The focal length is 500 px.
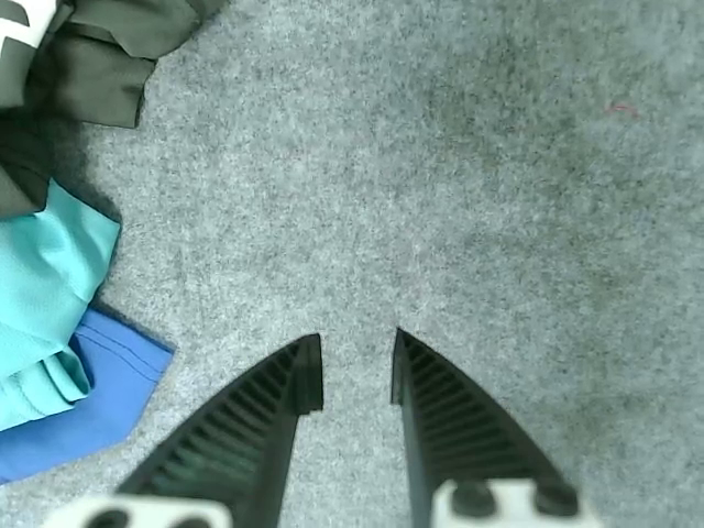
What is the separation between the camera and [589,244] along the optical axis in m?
0.225

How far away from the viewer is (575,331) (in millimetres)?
235

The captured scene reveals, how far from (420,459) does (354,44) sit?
174 mm

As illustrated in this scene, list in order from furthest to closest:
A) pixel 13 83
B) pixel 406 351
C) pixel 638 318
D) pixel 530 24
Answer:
pixel 638 318 → pixel 530 24 → pixel 13 83 → pixel 406 351

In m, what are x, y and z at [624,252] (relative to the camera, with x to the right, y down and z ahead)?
(0.124, -0.005, 0.225)

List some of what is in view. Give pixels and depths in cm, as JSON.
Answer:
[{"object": "teal shirt", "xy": [44, 296], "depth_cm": 21.1}, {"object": "dark shirt", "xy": [95, 54], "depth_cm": 19.8}, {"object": "blue shirt", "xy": [95, 400], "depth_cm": 24.6}]

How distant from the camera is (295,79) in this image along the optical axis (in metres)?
0.211

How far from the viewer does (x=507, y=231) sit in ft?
0.736

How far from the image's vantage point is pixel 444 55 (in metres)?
0.208

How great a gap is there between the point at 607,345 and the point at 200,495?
0.214 meters

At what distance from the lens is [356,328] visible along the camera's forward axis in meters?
0.236

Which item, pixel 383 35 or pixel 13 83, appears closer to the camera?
pixel 13 83

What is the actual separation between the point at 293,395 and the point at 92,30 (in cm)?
16.6

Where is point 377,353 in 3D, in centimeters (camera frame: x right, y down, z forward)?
(1.3, 4.3, 23.8)

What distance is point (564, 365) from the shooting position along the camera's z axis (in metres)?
0.239

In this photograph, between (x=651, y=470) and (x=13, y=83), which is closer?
(x=13, y=83)

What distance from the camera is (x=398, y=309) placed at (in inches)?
9.21

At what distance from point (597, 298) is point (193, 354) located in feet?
0.634
